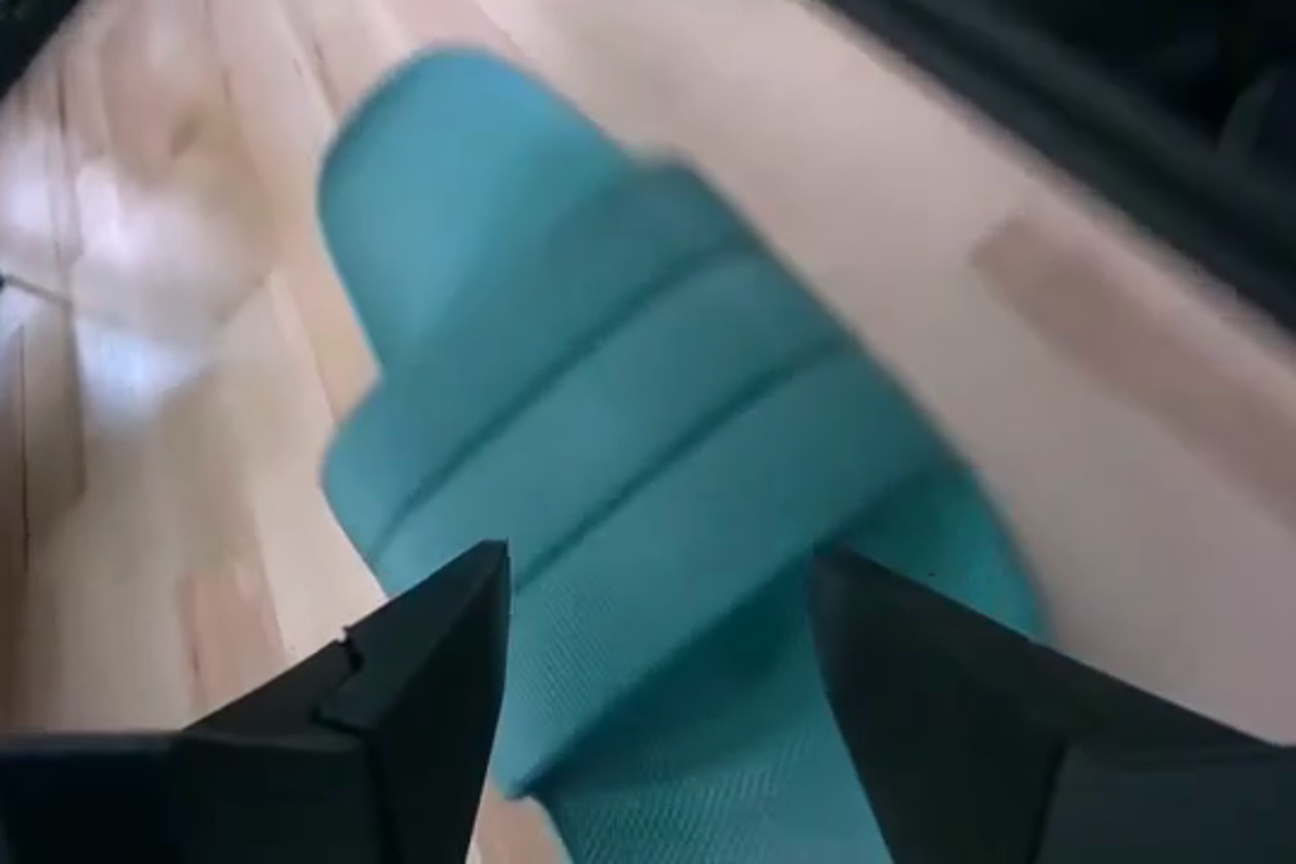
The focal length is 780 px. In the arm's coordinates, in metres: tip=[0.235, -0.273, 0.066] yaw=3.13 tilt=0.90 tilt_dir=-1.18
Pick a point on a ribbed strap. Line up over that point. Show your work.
Ribbed strap: pixel (654, 457)
Going straight down, the gripper lands at: (722, 616)
Offset right in the image ~ -0.009 m
Offset up in the image ~ 0.029 m
Image right, in the arm's axes = (cos(yaw), sin(yaw)) = (cos(3.13), sin(3.13)) = (-1.000, 0.012)
Image up, in the arm's axes = (-sin(yaw), cos(yaw)) = (-0.012, -1.000)
Move = offset right * image right + offset up * image up = -0.009 * (-1.000, 0.012) + 0.029 * (-0.012, -1.000) = (0.009, -0.029) m
New position = tip + move = (0.235, -0.273) + (0.009, -0.029) = (0.244, -0.302) m
Length of the move = sqrt(0.009**2 + (-0.029)**2) = 0.030 m
Lined up to begin with (within 0.02 m)? 0.030 >= 0.02, so no
